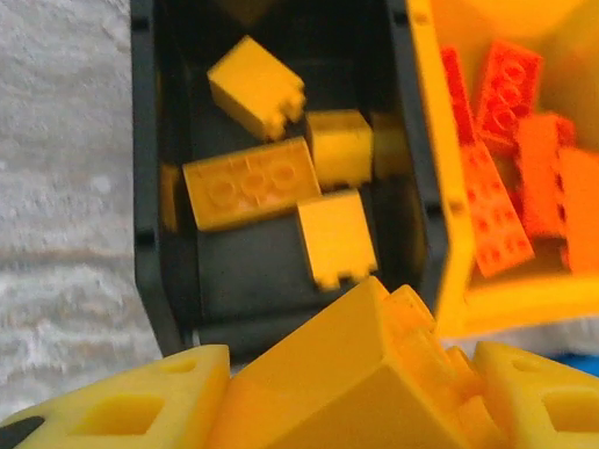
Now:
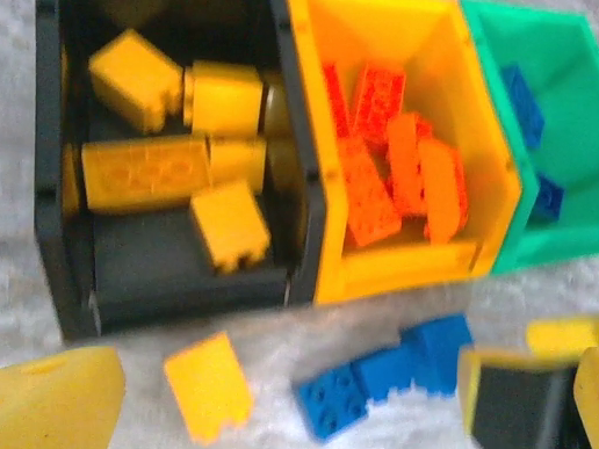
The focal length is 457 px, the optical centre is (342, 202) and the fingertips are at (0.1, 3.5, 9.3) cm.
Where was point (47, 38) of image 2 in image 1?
[140, 59]
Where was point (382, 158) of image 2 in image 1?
[510, 162]
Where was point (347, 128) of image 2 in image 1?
[469, 127]
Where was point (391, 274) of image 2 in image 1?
[521, 310]
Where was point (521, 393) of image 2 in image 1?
out of view
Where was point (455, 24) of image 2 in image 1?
out of view
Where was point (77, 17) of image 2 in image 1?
[174, 25]
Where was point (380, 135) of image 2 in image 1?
[508, 133]
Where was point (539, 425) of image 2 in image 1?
out of view
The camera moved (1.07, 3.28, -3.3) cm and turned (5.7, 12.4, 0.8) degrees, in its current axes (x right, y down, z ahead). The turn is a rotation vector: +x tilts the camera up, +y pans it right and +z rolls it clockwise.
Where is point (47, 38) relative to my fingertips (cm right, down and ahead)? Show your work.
Match in image 1: (140, 59)
Lens distortion: small
Corrected for the turn = (140, 59) rotated by (-5.7, -12.4, -0.8) degrees = (13, 96)
Disparity in y = 96 - 38 = 58 px
Pixels from centre = 96 - 202 = -106 px
Depth = (focal length · move down - pixels from centre · move ahead) / disparity = (457 · 3.28 - (-106) · (-3.3)) / 58 = (1498.96 - 349.8) / 58 = 1149.16 / 58 = 19.8 cm
Right of the camera ≈ -13.0 cm
Down from the camera ≈ -7.2 cm
Offset = (right, down, depth) - fingertips = (-13.0, -7.2, 19.8) - (0.1, 3.5, 9.3) = (-13.1, -10.7, 10.5) cm
Between the fingers? no
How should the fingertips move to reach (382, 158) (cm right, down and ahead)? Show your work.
Match in image 1: (510, 162)
Lens distortion: small
Corrected for the turn = (510, 162) rotated by (-5.7, -12.4, -0.8) degrees = (404, 207)
Disparity in y = 207 - 158 = 49 px
Pixels from centre = 207 - 202 = 5 px
Depth = (focal length · move down - pixels from centre · move ahead) / disparity = (457 · 3.28 - 5 · (-3.3)) / 49 = (1498.96 - (-16.5)) / 49 = 1515.46 / 49 = 30.9 cm
Right of the camera = (x - centre x) · depth / focal length = (382 - 342) · 30.9 / 457 = 2.7 cm
Down from the camera = (y - centre y) · depth / focal length = (158 - 202) · 30.9 / 457 = -3.0 cm
Offset = (right, down, depth) - fingertips = (2.7, -3.0, 30.9) - (0.1, 3.5, 9.3) = (2.6, -6.5, 21.6) cm
Between the fingers? no
